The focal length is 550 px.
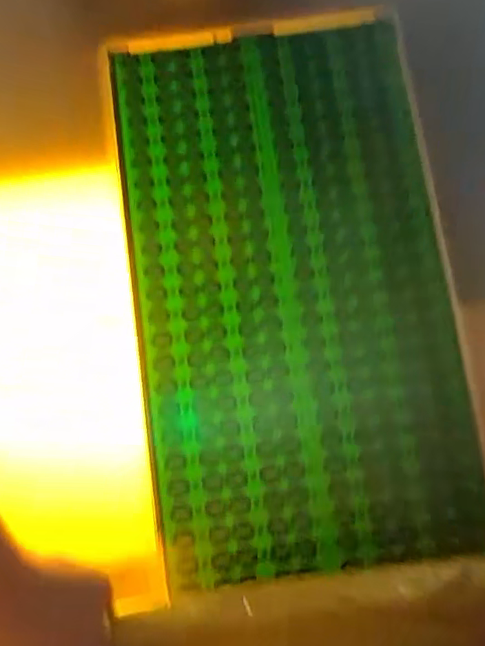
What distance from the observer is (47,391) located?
2.297ft

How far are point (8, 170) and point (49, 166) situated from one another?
4.6 centimetres

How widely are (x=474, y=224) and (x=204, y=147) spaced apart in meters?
0.335

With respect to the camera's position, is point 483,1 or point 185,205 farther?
point 483,1

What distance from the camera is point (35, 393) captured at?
69.2cm

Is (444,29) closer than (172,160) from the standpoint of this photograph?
No

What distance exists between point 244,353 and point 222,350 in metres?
0.017

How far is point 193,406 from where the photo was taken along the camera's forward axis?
416 millimetres

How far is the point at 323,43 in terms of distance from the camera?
1.386ft

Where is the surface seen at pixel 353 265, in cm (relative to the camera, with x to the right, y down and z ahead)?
(8.5, -4.4, 42.0)

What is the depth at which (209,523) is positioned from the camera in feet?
1.353

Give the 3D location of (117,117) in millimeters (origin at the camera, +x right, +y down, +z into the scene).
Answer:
(-101, -165, 423)

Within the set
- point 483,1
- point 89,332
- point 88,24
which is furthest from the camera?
point 89,332

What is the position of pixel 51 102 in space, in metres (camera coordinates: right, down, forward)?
(-0.227, -0.260, 0.619)

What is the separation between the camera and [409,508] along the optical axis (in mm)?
411

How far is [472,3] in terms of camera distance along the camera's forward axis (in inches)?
22.20

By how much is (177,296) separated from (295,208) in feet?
0.378

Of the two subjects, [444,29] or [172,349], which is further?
[444,29]

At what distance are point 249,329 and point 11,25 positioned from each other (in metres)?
0.458

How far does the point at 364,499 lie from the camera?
1.355 feet

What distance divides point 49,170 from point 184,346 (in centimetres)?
34.4

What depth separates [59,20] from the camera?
602mm

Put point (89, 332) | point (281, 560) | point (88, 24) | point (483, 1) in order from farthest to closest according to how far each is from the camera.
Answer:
point (89, 332), point (88, 24), point (483, 1), point (281, 560)
